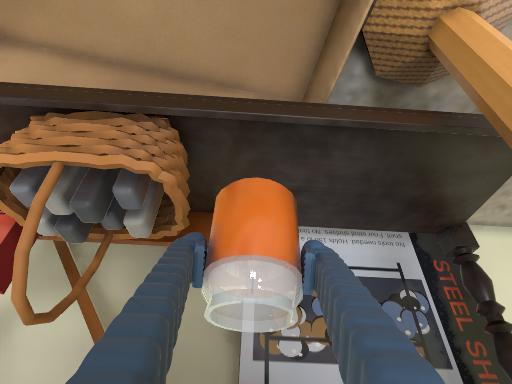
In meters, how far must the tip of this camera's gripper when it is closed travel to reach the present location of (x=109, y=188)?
0.225

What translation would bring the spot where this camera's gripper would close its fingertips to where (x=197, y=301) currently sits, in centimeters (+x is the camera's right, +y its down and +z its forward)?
(-13.4, 18.6, 39.8)

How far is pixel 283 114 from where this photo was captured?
1.289 ft

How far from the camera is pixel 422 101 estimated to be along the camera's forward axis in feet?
1.924

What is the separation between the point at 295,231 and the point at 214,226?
0.077m

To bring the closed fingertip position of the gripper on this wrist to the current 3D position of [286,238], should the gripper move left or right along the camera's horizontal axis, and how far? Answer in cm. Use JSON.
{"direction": "right", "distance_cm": 2.9}

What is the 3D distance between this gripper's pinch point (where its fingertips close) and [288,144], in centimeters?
22.6

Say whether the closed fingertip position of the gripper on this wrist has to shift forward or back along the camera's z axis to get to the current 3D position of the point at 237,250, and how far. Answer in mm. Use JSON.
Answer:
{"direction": "back", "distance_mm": 52}

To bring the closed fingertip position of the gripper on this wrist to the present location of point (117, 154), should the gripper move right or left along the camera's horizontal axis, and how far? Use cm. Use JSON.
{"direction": "left", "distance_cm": 15.9}

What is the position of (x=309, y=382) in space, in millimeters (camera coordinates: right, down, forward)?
(90, 321, 501)

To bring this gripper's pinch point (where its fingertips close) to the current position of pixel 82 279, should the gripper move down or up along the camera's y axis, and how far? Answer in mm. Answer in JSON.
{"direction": "down", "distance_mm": 48}

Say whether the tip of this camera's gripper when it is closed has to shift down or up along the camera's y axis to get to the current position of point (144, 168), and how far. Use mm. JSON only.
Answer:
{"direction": "up", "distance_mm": 96}

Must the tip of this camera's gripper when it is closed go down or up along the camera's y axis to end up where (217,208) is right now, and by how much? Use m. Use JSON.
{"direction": "up", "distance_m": 0.052}

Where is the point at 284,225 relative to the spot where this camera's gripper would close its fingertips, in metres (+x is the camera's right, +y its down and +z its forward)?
(0.028, -0.038, -0.026)

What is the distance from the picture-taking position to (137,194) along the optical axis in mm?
378

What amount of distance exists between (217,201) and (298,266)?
0.345ft

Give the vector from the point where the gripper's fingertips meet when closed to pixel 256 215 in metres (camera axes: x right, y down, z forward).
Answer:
(0.003, -0.048, -0.031)

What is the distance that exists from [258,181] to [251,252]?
3.09 inches

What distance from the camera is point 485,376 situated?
52.2 centimetres

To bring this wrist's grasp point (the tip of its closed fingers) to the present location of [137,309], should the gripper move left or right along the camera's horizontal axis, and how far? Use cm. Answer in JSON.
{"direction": "left", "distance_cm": 4.8}
